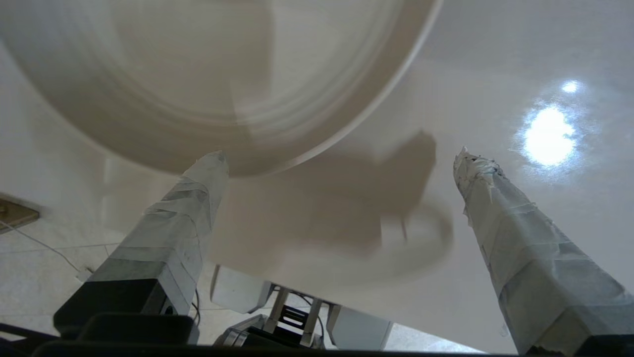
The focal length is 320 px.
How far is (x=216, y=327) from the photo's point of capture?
1.288m

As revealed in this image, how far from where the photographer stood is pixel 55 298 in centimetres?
138.8

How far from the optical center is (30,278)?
1376 mm

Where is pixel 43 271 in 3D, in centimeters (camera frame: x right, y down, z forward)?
(-120.8, 40.6, 137.3)

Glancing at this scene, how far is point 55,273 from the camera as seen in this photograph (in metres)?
1.378

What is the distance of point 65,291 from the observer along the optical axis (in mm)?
1381

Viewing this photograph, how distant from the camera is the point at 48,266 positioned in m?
1.372

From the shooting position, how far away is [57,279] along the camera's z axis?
54.44 inches

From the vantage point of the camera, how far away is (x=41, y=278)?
1.376m

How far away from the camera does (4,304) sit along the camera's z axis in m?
1.413
